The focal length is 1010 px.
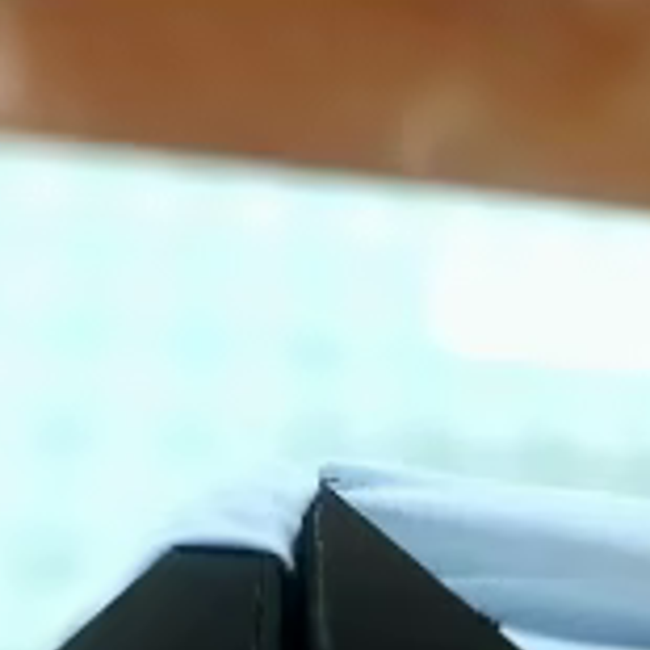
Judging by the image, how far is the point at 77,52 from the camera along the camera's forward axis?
0.69m

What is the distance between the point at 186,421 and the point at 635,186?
16.14 inches

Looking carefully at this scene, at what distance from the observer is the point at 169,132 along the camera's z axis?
716 mm

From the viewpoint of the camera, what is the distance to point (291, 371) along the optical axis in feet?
2.07

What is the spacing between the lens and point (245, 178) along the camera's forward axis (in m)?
0.71

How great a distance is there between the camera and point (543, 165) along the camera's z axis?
77.4 centimetres

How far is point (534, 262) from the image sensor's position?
728mm

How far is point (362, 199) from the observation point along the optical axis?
72.5cm

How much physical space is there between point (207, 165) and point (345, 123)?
10.8 cm

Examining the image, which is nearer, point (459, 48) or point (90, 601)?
point (90, 601)

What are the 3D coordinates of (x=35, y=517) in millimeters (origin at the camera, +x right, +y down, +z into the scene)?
(-158, 105, 543)

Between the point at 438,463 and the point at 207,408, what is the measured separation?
14.4 centimetres

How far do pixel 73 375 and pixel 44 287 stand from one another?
0.07 metres

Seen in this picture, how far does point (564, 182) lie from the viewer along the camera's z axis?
0.78 m

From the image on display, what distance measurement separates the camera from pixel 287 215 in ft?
2.30

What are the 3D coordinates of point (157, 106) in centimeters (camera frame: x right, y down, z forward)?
(-11.9, -15.5, 71.8)

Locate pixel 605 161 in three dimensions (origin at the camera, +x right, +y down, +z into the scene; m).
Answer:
(0.215, -0.125, 0.782)

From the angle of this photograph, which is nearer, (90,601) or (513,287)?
(90,601)

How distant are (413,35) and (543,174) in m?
0.15

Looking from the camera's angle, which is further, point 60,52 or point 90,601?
point 60,52

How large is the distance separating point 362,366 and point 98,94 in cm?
27.0
